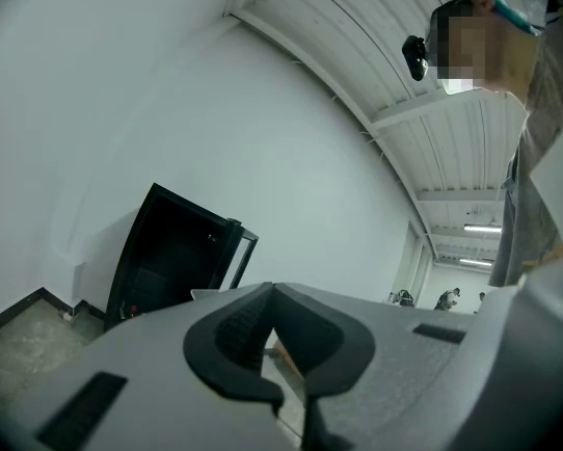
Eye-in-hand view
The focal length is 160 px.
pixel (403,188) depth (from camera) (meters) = 2.40
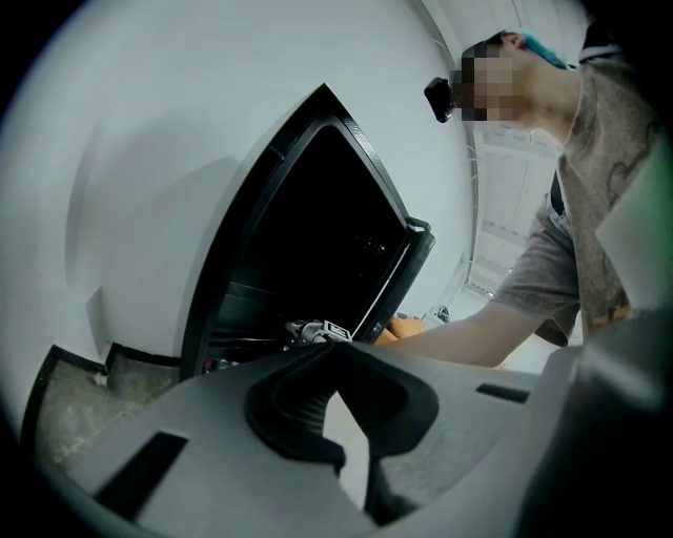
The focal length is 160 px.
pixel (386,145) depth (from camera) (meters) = 0.63
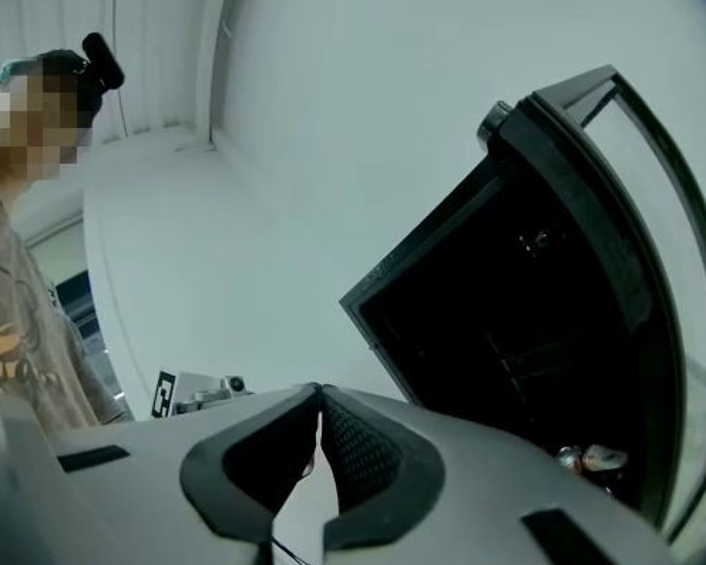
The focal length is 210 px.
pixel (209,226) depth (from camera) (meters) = 1.03
